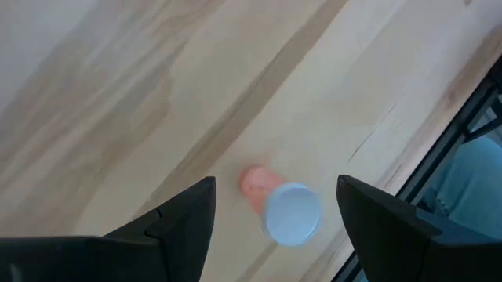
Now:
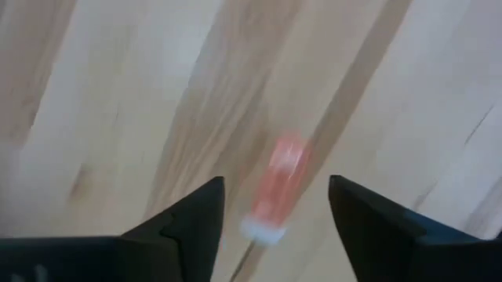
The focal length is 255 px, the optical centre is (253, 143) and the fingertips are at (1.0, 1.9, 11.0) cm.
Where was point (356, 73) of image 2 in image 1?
[271, 73]
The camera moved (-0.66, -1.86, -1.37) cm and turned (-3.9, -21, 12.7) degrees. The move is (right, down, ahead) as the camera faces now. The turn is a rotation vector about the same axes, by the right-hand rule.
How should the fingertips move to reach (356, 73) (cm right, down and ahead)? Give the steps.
Match in image 1: (271, 73)
Lens distortion: small
With the camera's turn undone = (271, 73) rotated by (3.9, 21, -12.7) degrees = (352, 33)
Parallax in y = 33 - 73 = -40 px
Pixels from centre = 33 - 143 = -110 px
Depth = (focal length * move down - pixels from centre * move ahead) / parallax = (255 * (-1.86) - (-110) * (-1.37)) / (-40) = (-474.3 - 150.7) / (-40) = -625 / (-40) = 15.6 cm
Right of the camera = (x - centre x) * depth / focal length = (356 - 253) * 15.6 / 255 = 6.3 cm
Down from the camera = (y - centre y) * depth / focal length = (73 - 143) * 15.6 / 255 = -4.3 cm
Offset = (right, down, depth) - fingertips = (6.3, -4.3, 15.6) - (1.0, 1.9, 11.0) = (5.3, -6.2, 4.6) cm
Would the fingertips close on that exact spot? no
